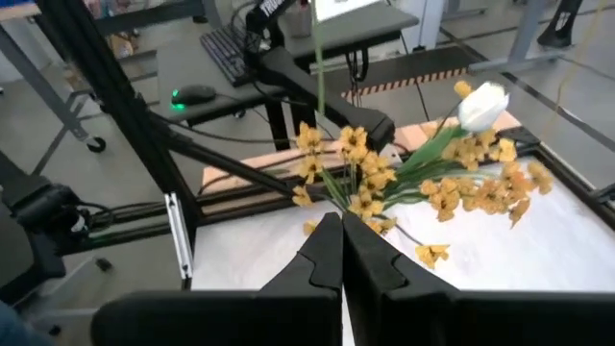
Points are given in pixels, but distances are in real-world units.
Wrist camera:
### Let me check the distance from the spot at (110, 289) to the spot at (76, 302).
153 mm

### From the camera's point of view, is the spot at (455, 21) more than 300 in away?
nope

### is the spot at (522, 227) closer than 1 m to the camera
yep

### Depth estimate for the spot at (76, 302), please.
1442 mm

